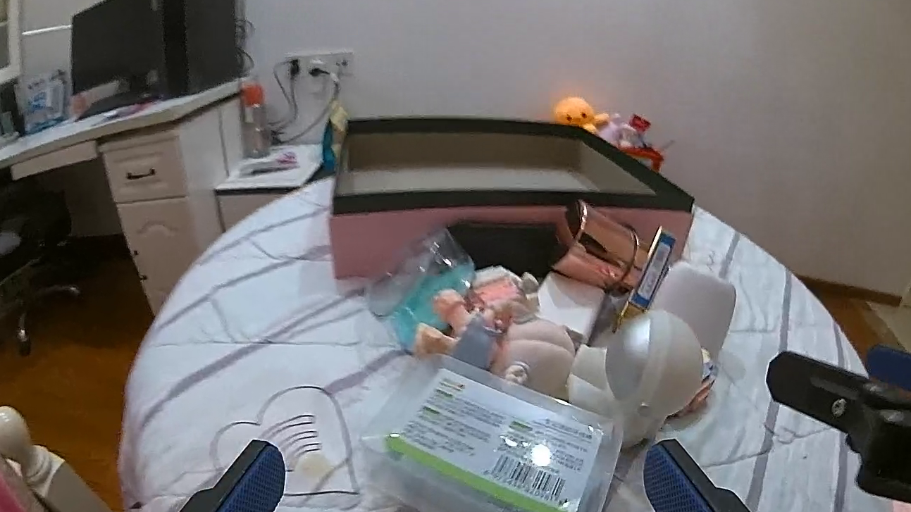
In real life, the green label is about 7.0 cm long.
